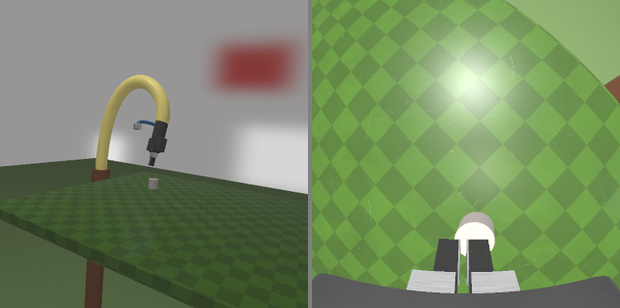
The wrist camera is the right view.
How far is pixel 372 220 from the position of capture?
0.247 meters

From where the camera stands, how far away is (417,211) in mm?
240

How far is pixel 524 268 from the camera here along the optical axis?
22.7cm

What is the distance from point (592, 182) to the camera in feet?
0.723

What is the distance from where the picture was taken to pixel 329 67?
0.841ft

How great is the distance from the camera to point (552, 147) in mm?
226

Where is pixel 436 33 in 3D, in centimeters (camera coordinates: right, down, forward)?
(-3.8, -15.4, 24.0)

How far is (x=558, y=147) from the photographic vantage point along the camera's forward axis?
0.225 meters

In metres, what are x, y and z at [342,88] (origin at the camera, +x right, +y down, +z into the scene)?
(-0.173, -0.091, 0.253)

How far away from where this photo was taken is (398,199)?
0.243 meters

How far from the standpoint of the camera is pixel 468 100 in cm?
23.5

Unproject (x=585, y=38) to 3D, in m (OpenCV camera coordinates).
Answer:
(0.667, -0.629, 0.923)
